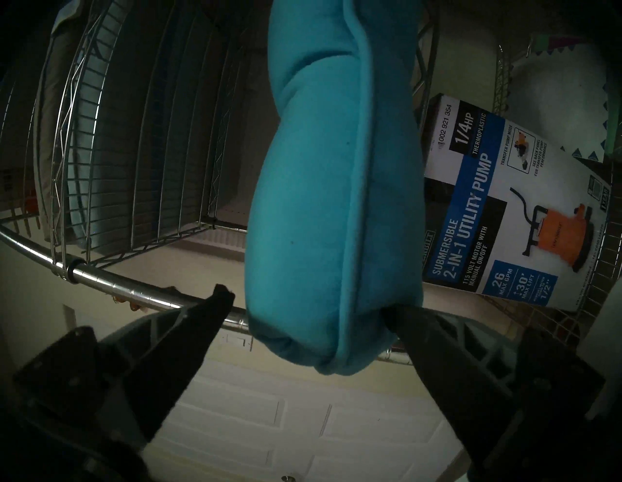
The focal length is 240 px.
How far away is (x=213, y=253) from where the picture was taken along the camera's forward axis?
30.46 inches

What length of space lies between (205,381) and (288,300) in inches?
41.95

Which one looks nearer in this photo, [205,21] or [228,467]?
[205,21]

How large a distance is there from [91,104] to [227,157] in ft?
1.55

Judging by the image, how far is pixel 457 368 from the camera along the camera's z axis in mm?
62

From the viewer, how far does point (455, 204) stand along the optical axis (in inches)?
9.53

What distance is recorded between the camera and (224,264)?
0.77m

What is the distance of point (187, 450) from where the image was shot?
1017mm

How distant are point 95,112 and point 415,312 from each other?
40.5cm

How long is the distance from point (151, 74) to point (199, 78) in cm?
15.9

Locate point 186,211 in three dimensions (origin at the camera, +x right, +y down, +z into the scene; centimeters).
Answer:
(-29.9, -6.8, 55.3)

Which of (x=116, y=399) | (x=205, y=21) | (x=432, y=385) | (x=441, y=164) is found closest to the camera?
(x=116, y=399)

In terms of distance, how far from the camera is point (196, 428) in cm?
97.2

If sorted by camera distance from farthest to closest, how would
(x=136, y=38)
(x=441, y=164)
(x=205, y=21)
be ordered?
(x=205, y=21), (x=136, y=38), (x=441, y=164)

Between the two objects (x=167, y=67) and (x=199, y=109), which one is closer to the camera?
(x=167, y=67)

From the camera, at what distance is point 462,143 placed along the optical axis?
0.23 m

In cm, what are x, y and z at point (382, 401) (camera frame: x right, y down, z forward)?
(29.5, 65.9, 88.6)

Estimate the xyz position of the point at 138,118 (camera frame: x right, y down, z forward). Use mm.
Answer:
(-274, -194, 332)

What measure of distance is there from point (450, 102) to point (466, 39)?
710mm

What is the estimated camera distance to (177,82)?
0.40 metres

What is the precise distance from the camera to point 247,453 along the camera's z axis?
99.2cm

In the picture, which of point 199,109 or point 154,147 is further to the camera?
point 199,109

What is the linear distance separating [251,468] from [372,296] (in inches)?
59.82
